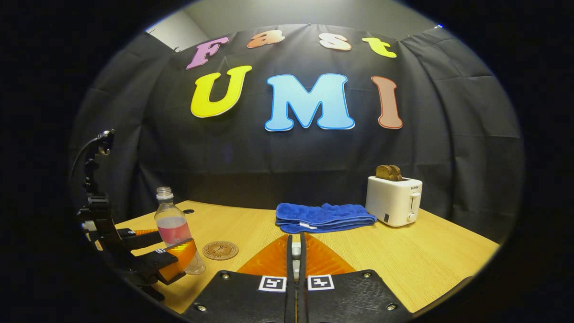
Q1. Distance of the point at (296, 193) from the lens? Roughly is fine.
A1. 63 cm

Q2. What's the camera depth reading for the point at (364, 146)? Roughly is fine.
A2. 60 cm

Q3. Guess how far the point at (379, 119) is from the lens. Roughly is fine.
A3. 60 cm

